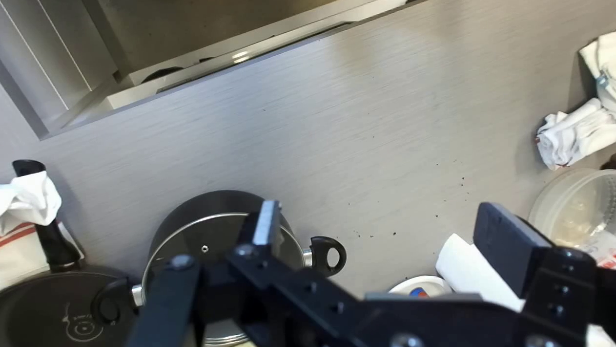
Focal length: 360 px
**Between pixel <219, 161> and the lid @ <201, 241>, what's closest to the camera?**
the lid @ <201, 241>

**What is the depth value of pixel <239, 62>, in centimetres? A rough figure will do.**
59 cm

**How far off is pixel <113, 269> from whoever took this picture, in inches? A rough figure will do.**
24 in

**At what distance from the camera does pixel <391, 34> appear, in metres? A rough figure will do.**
0.60 m

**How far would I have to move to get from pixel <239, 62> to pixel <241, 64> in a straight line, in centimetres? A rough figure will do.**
2 cm

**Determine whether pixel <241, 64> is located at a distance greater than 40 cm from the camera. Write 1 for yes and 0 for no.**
1

